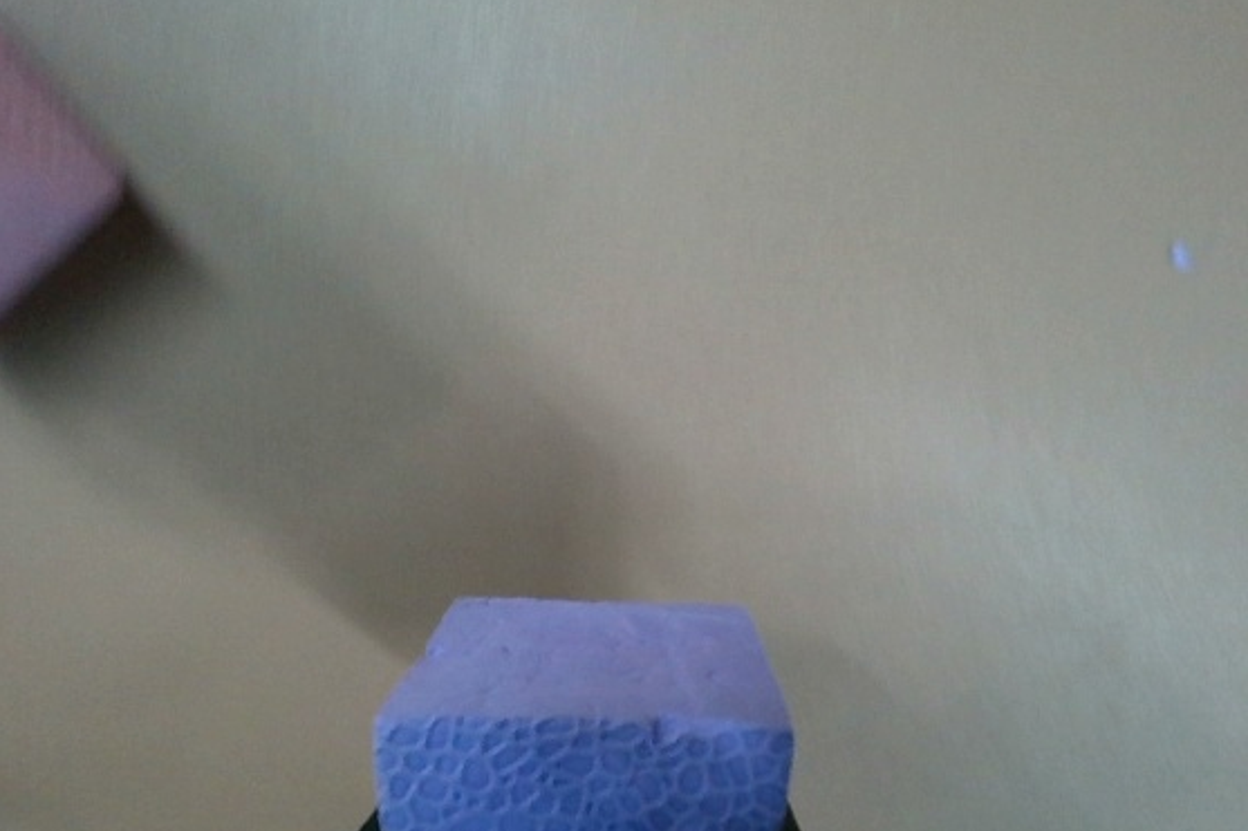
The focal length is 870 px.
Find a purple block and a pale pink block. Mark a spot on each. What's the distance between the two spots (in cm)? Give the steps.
Purple block: at (583, 758), depth ≈ 12.2 cm
Pale pink block: at (21, 184), depth ≈ 18.8 cm
Gap across the image ≈ 16.5 cm
Depth gap = 18.8 - 12.2 = 6.6 cm
Total distance = sqrt(gap across the image^2 + depth gap^2) = sqrt(16.5^2 + 6.6^2) = 17.8 cm
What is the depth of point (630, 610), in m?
0.163
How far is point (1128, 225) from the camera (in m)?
0.210
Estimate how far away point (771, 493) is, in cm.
22.8
